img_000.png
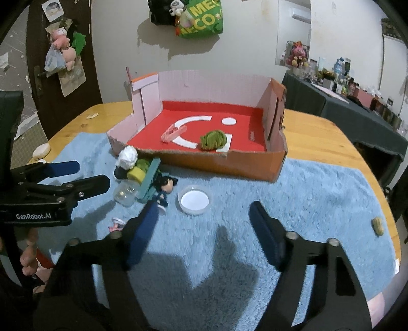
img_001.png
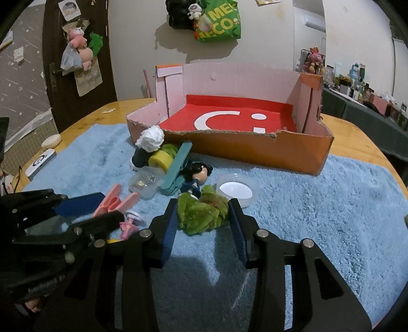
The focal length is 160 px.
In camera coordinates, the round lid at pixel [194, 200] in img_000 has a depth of 190 millimetres.
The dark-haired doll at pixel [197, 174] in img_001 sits 154 millimetres from the camera.
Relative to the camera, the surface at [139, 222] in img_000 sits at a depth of 80 millimetres.
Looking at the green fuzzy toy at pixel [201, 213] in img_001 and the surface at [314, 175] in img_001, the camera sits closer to the green fuzzy toy at pixel [201, 213] in img_001.
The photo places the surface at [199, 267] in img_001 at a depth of 94 millimetres.
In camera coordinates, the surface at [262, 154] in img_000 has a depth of 172 millimetres.
